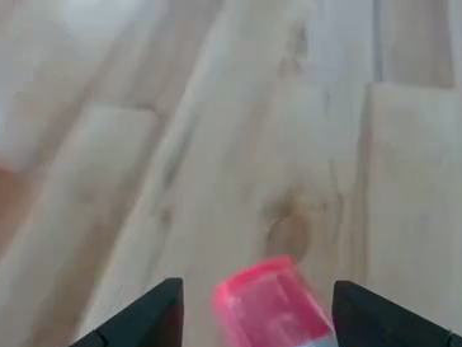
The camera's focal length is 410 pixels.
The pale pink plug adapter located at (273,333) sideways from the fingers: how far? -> 0.5 centimeters to the right
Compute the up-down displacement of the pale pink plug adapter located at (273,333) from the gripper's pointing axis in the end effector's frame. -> 0.8 centimeters down
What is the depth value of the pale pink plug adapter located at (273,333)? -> ~11.0 centimeters
